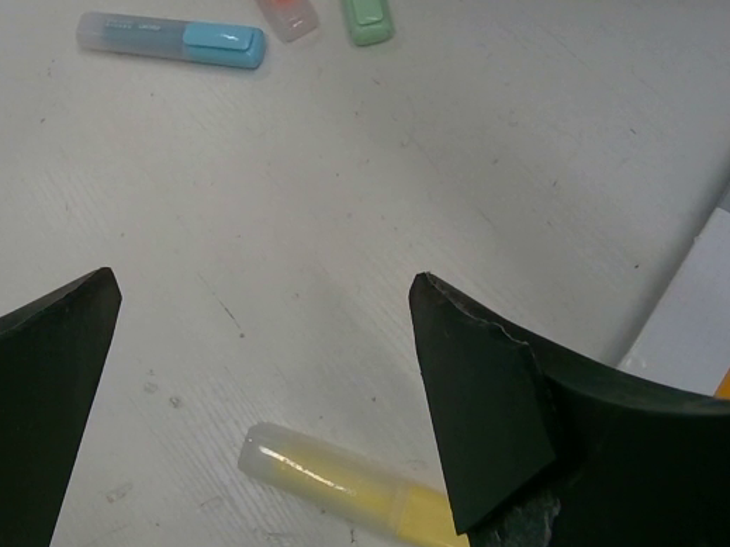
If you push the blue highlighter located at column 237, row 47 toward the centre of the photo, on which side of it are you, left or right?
left
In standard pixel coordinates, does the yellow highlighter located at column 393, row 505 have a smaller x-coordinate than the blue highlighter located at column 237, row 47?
no
